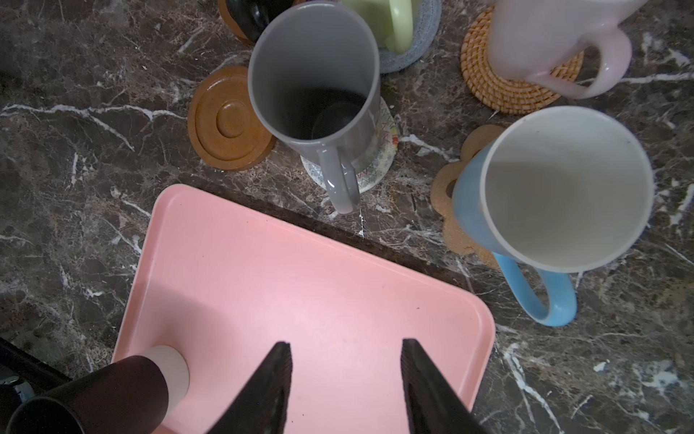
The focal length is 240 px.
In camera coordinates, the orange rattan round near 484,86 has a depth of 9.3 in.
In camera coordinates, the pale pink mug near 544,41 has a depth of 6.6 in.
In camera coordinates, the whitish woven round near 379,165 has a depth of 9.8 in.
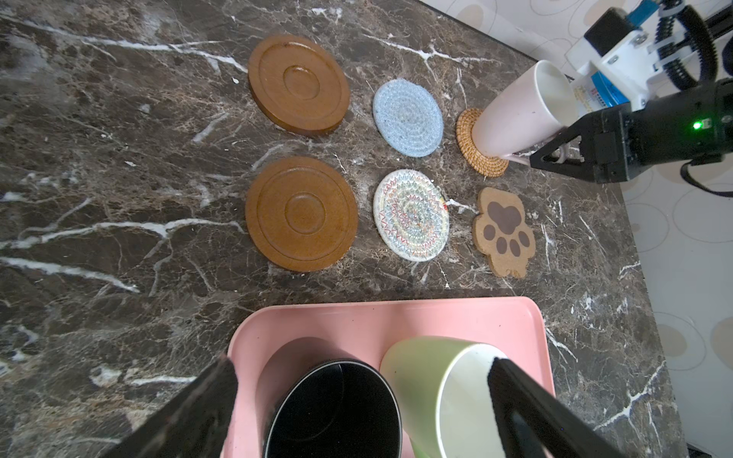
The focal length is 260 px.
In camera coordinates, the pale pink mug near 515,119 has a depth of 12.1 in.
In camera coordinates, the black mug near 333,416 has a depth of 8.8 in.
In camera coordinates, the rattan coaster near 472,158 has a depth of 14.6 in.
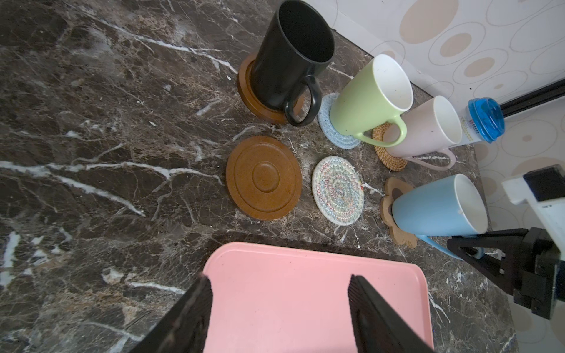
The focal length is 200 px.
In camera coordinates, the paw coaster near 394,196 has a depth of 15.0 in.
